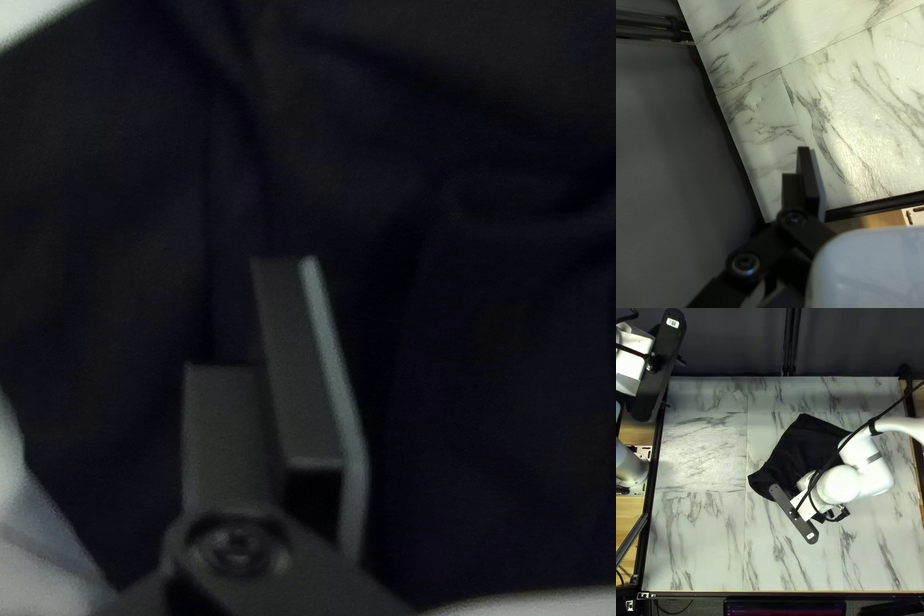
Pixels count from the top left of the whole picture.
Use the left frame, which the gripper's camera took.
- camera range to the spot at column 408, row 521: 251 millimetres
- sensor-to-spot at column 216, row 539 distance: 107 millimetres
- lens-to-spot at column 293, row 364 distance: 125 millimetres
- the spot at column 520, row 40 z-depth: 223 millimetres
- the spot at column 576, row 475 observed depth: 257 millimetres
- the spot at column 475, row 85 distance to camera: 224 millimetres
